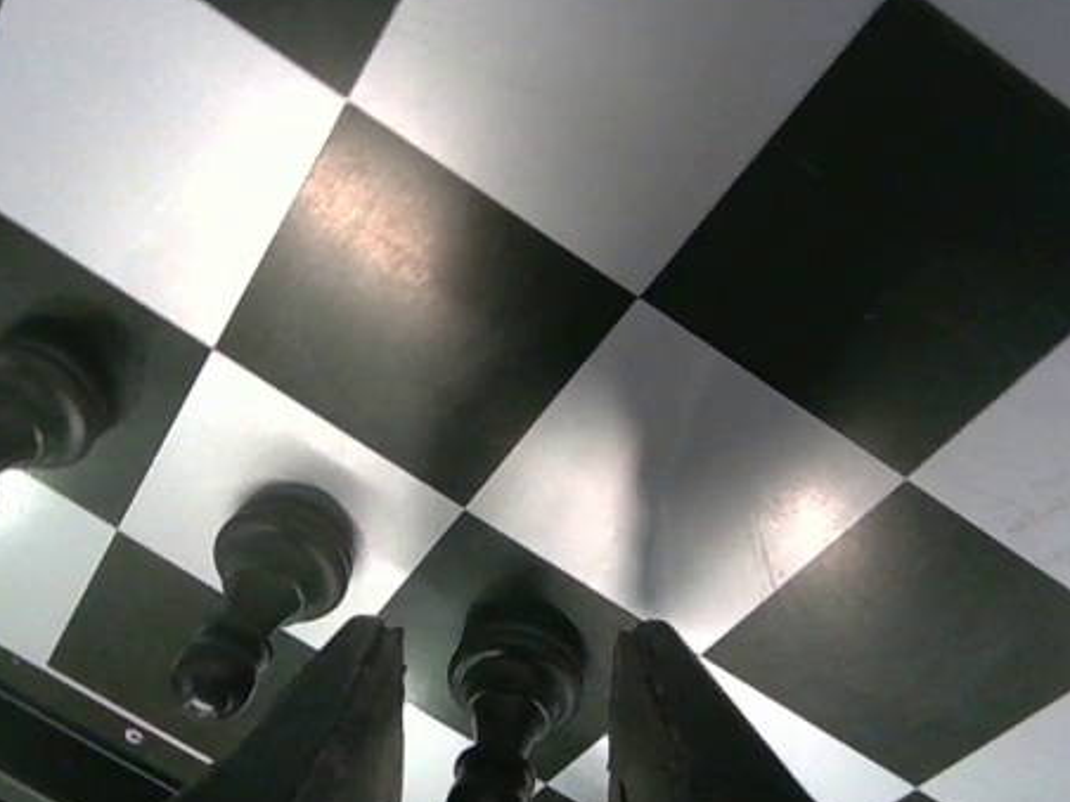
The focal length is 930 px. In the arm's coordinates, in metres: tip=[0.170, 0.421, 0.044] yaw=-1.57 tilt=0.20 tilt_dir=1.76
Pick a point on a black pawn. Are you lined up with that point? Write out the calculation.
Black pawn: at (285, 554)
Where the gripper would land: (533, 603)
Error right in the image ≈ -0.026 m
Error up in the image ≈ 0.008 m
Image right, in the arm's axes = (cos(yaw), sin(yaw)) = (cos(-1.57), sin(-1.57)) = (0.001, -1.000)
Image up, in the arm's axes = (-sin(yaw), cos(yaw)) = (1.000, 0.001)
Move = error right * image right + error up * image up = -0.026 * (0.001, -1.000) + 0.008 * (1.000, 0.001) = (0.008, 0.026) m
Target = tip + move = (0.170, 0.421) + (0.008, 0.026) = (0.178, 0.447) m
Length of the move = sqrt(0.008^2 + 0.026^2) = 0.027 m
Lined up (within 0.02 m)? 0.027 >= 0.02, so no
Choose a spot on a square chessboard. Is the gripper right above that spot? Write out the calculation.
Square chessboard: at (706, 195)
Where the gripper would land: (533, 603)
Error right in the image ≈ 0.014 m
Error up in the image ≈ 0.049 m
Image right, in the arm's axes = (cos(yaw), sin(yaw)) = (cos(-1.57), sin(-1.57)) = (0.001, -1.000)
Image up, in the arm's axes = (-sin(yaw), cos(yaw)) = (1.000, 0.001)
Move = error right * image right + error up * image up = 0.014 * (0.001, -1.000) + 0.049 * (1.000, 0.001) = (0.049, -0.014) m
Target = tip + move = (0.170, 0.421) + (0.049, -0.014) = (0.219, 0.407) m
Length of the move = sqrt(0.049^2 + (-0.014)^2) = 0.051 m
Lined up (within 0.02 m)? 0.051 >= 0.02, so no
